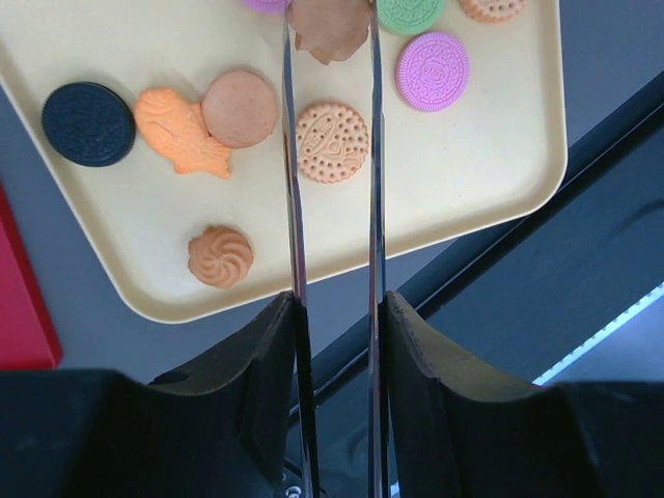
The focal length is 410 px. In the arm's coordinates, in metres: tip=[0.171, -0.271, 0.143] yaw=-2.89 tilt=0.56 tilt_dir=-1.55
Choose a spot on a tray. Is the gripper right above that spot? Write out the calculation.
Tray: pixel (475, 165)
Spot straight below the gripper: (314, 217)
Offset right in the image ≈ 0.109 m
Offset up in the image ≈ 0.032 m
Image right, in the arm's axes = (cos(yaw), sin(yaw)) = (cos(-2.89), sin(-2.89)) = (-0.969, -0.249)
Image up, in the arm's axes = (-sin(yaw), cos(yaw)) = (0.249, -0.969)
Move = offset right · image right + offset up · image up = 0.109 · (-0.969, -0.249) + 0.032 · (0.249, -0.969) = (-0.098, -0.058) m
Goal = tip + move = (0.171, -0.271) + (-0.098, -0.058) = (0.073, -0.329) m
Distance to move = √((-0.098)² + (-0.058)²) = 0.114 m
Lined up (within 0.02 m)? 0.114 ≥ 0.02, so no
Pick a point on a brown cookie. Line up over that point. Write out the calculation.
Brown cookie: pixel (241, 109)
Spot straight below the gripper: (314, 217)
Offset right in the image ≈ -0.041 m
Offset up in the image ≈ 0.068 m
Image right, in the arm's axes = (cos(yaw), sin(yaw)) = (cos(-2.89), sin(-2.89)) = (-0.969, -0.249)
Image up, in the arm's axes = (-sin(yaw), cos(yaw)) = (0.249, -0.969)
Move = offset right · image right + offset up · image up = -0.041 · (-0.969, -0.249) + 0.068 · (0.249, -0.969) = (0.057, -0.056) m
Goal = tip + move = (0.171, -0.271) + (0.057, -0.056) = (0.228, -0.327) m
Distance to move = √(0.057² + (-0.056)²) = 0.080 m
Lined up before the move (within 0.02 m)? 0.080 ≥ 0.02, so no
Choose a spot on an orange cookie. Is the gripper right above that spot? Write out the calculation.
Orange cookie: pixel (333, 134)
Spot straight below the gripper: (314, 217)
Offset right in the image ≈ 0.012 m
Offset up in the image ≈ 0.054 m
Image right, in the arm's axes = (cos(yaw), sin(yaw)) = (cos(-2.89), sin(-2.89)) = (-0.969, -0.249)
Image up, in the arm's axes = (-sin(yaw), cos(yaw)) = (0.249, -0.969)
Move = offset right · image right + offset up · image up = 0.012 · (-0.969, -0.249) + 0.054 · (0.249, -0.969) = (0.002, -0.055) m
Goal = tip + move = (0.171, -0.271) + (0.002, -0.055) = (0.173, -0.326) m
Distance to move = √(0.002² + (-0.055)²) = 0.055 m
Lined up (within 0.02 m)? 0.055 ≥ 0.02, so no
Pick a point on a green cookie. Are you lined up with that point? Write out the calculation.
Green cookie: pixel (407, 18)
Spot straight below the gripper: (314, 217)
Offset right in the image ≈ 0.055 m
Offset up in the image ≈ 0.117 m
Image right, in the arm's axes = (cos(yaw), sin(yaw)) = (cos(-2.89), sin(-2.89)) = (-0.969, -0.249)
Image up, in the arm's axes = (-sin(yaw), cos(yaw)) = (0.249, -0.969)
Move = offset right · image right + offset up · image up = 0.055 · (-0.969, -0.249) + 0.117 · (0.249, -0.969) = (-0.024, -0.127) m
Goal = tip + move = (0.171, -0.271) + (-0.024, -0.127) = (0.147, -0.398) m
Distance to move = √((-0.024)² + (-0.127)²) = 0.129 m
Lined up (within 0.02 m)? 0.129 ≥ 0.02, so no
